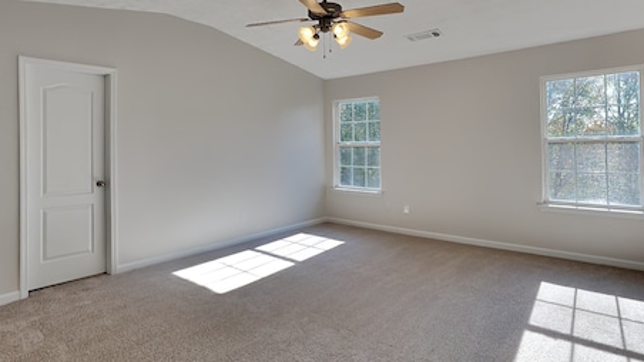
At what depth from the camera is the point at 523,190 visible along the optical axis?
495 cm

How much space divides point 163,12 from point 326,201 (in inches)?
154

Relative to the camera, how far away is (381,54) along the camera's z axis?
5272 mm

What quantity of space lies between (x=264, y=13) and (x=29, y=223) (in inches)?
121

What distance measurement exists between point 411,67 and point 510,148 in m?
1.72

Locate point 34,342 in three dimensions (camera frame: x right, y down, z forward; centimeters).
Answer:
(-196, 109, 261)

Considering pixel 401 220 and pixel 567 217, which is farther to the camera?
pixel 401 220

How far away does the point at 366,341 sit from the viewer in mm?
2775

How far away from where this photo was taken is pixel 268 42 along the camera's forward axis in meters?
5.11

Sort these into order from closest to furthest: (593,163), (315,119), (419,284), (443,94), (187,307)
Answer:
1. (187,307)
2. (419,284)
3. (593,163)
4. (443,94)
5. (315,119)

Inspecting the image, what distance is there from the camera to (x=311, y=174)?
640 centimetres

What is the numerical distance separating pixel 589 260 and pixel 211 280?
13.2ft

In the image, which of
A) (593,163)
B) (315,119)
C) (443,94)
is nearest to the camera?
(593,163)

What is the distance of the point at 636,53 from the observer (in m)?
4.20

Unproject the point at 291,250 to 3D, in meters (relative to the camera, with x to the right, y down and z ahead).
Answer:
(-0.40, 0.85, 4.99)

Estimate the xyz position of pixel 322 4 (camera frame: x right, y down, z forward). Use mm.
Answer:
(-1, -1290, 2817)

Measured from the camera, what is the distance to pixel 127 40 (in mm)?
3882

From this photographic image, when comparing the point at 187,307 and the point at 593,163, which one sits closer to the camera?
the point at 187,307

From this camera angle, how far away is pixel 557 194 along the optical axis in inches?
190

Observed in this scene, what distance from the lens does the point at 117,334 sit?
2.77 metres

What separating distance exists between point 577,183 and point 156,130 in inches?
187

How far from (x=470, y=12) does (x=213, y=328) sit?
3735 mm

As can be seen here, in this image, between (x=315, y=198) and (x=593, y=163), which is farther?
(x=315, y=198)
